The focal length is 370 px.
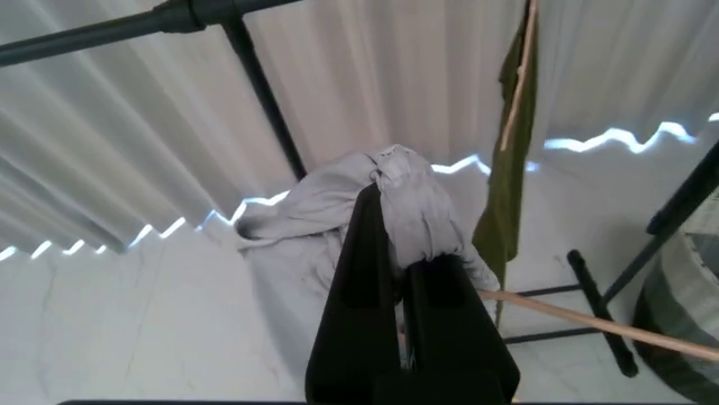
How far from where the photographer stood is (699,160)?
4.643ft

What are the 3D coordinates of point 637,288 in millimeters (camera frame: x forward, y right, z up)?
(1142, 892, -268)

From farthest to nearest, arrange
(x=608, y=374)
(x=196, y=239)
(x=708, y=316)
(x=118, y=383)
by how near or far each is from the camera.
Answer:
(x=196, y=239), (x=118, y=383), (x=608, y=374), (x=708, y=316)

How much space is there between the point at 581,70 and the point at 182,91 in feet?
4.46

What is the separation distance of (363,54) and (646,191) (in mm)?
1191

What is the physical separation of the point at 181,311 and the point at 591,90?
1789 millimetres

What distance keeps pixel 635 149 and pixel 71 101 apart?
2085 mm

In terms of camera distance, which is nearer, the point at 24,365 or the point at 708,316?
the point at 708,316

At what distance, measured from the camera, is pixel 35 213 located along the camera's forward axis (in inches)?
59.76

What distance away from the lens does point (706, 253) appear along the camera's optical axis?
0.98 meters

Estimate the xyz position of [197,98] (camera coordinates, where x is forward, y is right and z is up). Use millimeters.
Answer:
(1224, -536, 356)

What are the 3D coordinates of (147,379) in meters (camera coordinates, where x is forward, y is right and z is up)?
(1.322, -0.762, -0.643)

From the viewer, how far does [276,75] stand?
1.21 m

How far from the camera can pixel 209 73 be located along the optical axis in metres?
1.16

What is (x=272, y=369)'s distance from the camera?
124.4cm

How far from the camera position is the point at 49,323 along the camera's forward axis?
154.5 cm

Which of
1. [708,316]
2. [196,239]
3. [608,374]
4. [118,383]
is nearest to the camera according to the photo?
[708,316]

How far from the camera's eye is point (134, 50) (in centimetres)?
106.0

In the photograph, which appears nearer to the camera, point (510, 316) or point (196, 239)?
point (510, 316)

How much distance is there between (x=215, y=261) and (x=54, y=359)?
0.71 meters

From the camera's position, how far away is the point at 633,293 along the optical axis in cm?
114.0

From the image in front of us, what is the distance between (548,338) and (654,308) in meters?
0.30

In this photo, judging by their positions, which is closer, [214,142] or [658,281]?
[658,281]
